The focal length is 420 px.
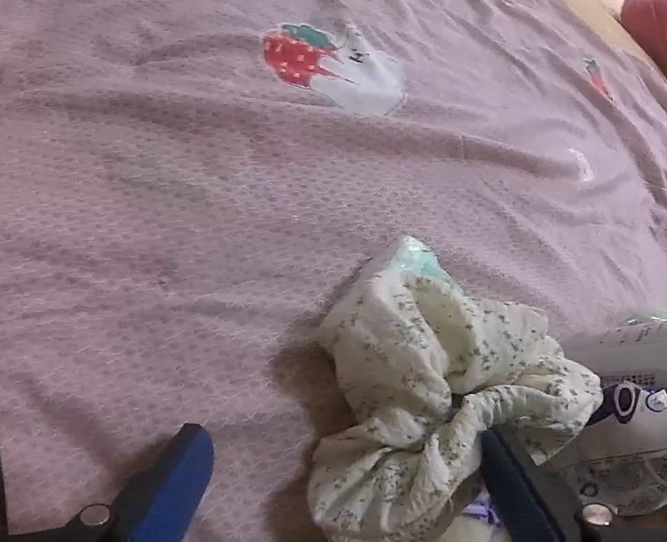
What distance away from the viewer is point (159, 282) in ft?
0.456

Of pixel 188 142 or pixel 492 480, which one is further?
pixel 188 142

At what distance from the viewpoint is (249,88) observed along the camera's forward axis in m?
0.191

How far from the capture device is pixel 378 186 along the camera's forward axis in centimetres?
19.0

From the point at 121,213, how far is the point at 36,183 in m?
0.041

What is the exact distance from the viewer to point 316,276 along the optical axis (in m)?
0.162

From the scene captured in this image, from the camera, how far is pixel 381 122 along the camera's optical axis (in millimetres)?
203

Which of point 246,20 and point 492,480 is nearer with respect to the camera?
point 492,480

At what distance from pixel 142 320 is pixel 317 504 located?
83 mm

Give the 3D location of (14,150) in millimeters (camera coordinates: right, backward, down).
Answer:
(-133, -133, -54)

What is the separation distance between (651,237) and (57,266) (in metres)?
0.429

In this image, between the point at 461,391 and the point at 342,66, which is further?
the point at 342,66

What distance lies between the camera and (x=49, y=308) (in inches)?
4.73

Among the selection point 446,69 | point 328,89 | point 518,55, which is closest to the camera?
point 328,89

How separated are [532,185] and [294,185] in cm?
16.1

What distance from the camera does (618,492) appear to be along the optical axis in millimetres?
110

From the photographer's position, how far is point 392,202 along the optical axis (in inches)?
7.46

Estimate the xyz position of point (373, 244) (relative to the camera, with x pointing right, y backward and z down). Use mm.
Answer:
(17, -177, -11)

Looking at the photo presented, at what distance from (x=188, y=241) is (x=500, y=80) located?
28.3 cm

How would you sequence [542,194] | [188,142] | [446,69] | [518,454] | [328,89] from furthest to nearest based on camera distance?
1. [446,69]
2. [542,194]
3. [328,89]
4. [188,142]
5. [518,454]

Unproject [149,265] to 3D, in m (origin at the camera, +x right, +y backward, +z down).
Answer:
(-0.065, -0.140, -0.003)

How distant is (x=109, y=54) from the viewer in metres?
0.176

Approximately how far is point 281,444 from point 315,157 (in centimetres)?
12.0
